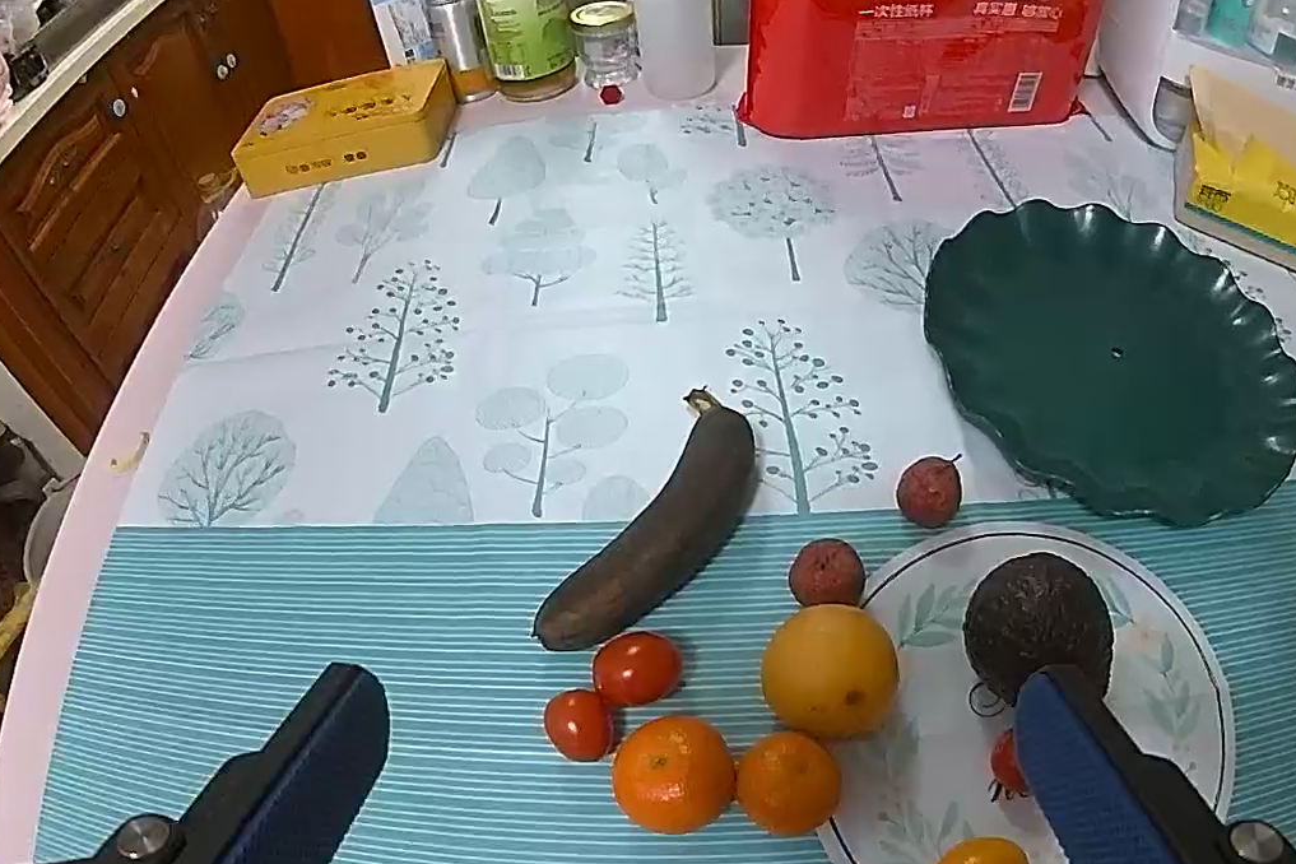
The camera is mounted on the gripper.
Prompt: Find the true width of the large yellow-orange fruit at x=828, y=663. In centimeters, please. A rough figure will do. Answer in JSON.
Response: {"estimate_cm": 5}

